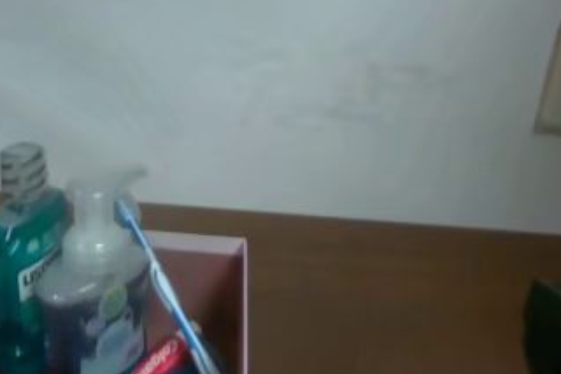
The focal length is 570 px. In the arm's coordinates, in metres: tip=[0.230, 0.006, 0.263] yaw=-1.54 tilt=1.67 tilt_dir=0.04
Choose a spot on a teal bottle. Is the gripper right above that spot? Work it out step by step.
Teal bottle: pixel (25, 227)
Spot straight below the gripper: below the picture
Offset right in the picture ≈ -0.127 m
Offset up in the picture ≈ 0.259 m
Picture right, in the arm's axes = (cos(yaw), sin(yaw)) = (cos(-1.54), sin(-1.54)) = (0.031, -1.000)
Picture up, in the arm's axes = (-sin(yaw), cos(yaw)) = (1.000, 0.031)
Move = offset right × picture right + offset up × picture up = -0.127 × (0.031, -1.000) + 0.259 × (1.000, 0.031) = (0.255, 0.135) m
Goal = tip + move = (0.230, 0.006) + (0.255, 0.135) = (0.485, 0.141) m
Length of the move = √(0.255² + 0.135²) = 0.289 m
Lined up (within 0.02 m)? 0.289 ≥ 0.02, so no
